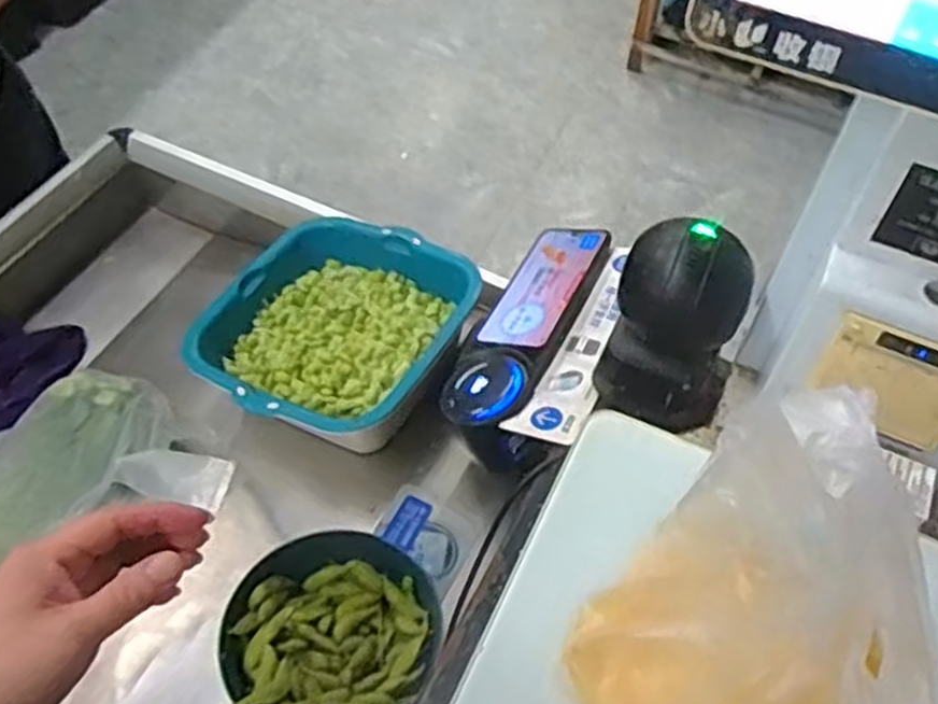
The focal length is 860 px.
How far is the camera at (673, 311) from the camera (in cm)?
63.4
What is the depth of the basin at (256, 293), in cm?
80.5
